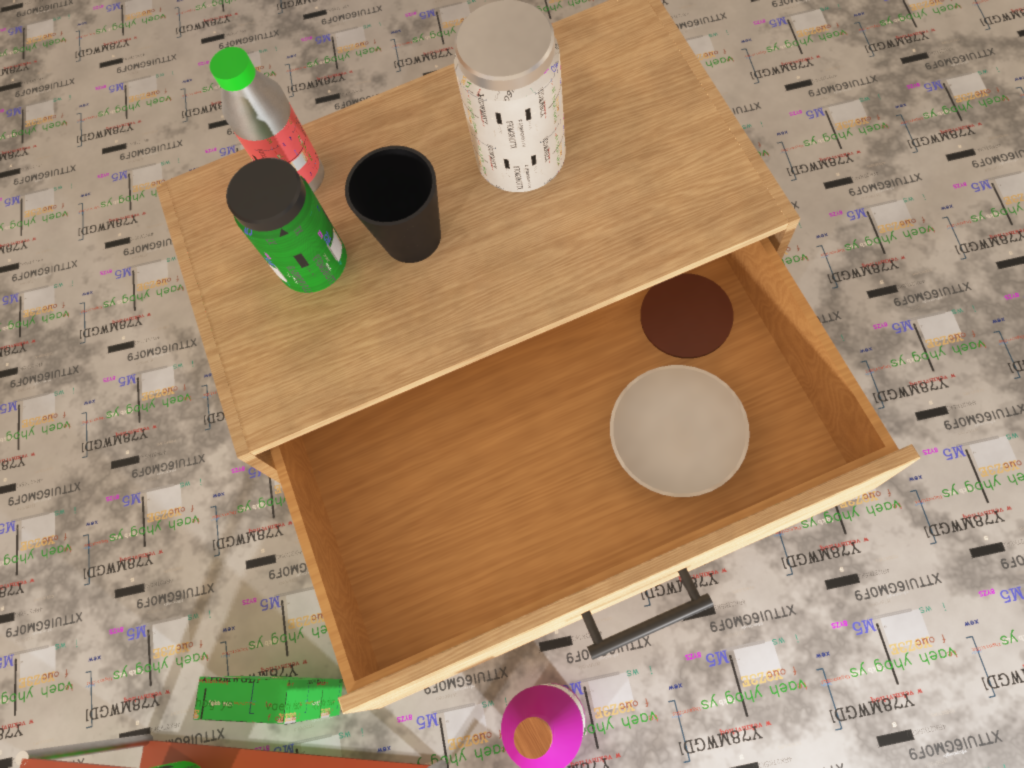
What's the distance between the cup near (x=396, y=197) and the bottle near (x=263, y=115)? 0.123 m
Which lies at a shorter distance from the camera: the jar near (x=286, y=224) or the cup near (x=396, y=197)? the jar
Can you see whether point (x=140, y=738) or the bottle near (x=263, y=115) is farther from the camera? point (x=140, y=738)
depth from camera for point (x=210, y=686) 0.799 m
